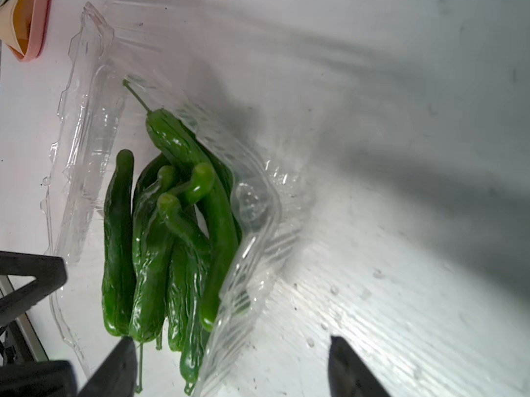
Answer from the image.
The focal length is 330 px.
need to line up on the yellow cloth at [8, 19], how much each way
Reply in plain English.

Move the gripper 24.6 centimetres left and 6.2 centimetres up.

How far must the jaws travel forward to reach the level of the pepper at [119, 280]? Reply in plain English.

5.7 centimetres along the approach axis.

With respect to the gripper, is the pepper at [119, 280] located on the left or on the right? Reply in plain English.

Confirmed: left.

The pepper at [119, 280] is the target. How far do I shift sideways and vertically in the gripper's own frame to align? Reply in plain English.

The in-plane displacement from the gripper axis to the pepper at [119, 280] amounts to 5.6 centimetres left and 3.0 centimetres down.

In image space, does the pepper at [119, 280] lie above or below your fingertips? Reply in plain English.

The pepper at [119, 280] appears above the fingertips in the photo.

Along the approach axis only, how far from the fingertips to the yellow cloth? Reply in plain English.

About 32.3 centimetres along the axis.

